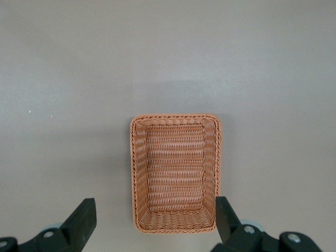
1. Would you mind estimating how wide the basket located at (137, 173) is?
9.5 in
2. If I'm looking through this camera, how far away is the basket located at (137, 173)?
22.3 in
